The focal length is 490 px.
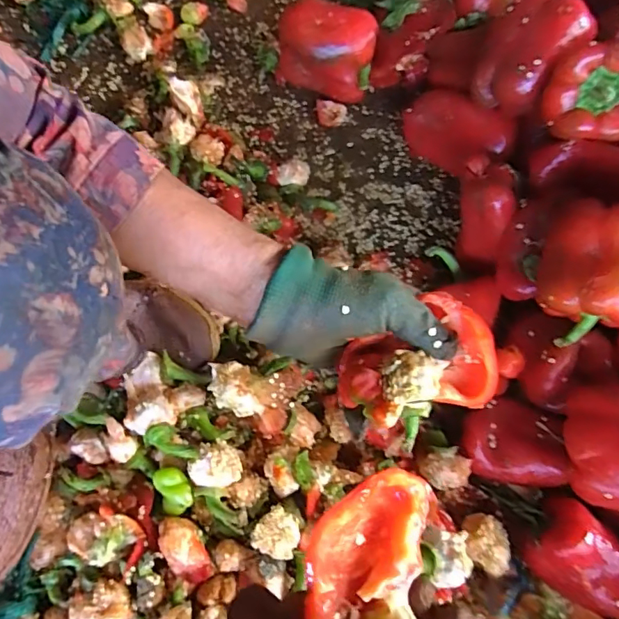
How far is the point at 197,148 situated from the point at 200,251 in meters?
0.272

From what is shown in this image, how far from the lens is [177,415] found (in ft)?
1.406

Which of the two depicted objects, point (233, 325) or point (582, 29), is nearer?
point (582, 29)

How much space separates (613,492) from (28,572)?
457 millimetres

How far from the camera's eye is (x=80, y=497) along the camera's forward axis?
0.405 m

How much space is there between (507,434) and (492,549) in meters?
0.097

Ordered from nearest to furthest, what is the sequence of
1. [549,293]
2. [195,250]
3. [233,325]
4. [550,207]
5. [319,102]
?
1. [195,250]
2. [549,293]
3. [550,207]
4. [233,325]
5. [319,102]

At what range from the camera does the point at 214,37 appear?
574 millimetres

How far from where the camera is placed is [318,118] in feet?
1.853

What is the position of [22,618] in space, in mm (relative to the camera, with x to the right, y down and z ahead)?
(-227, 244, 378)

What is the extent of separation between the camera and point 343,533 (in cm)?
20.0

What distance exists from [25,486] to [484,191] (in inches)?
18.08

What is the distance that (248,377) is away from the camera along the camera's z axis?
427mm

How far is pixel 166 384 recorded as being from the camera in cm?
43.7

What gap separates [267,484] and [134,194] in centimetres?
27.4

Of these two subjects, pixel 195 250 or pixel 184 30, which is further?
pixel 184 30

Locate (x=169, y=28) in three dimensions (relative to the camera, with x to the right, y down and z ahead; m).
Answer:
(-0.162, -0.325, 0.564)

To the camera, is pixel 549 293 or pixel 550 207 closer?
pixel 549 293

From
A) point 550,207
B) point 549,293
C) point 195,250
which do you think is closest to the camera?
point 195,250

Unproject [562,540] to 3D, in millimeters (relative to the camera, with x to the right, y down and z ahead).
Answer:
(199, 182, 387)

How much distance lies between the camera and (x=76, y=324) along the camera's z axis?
6.19 inches

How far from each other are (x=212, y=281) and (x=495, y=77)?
0.316m

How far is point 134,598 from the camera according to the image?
371mm
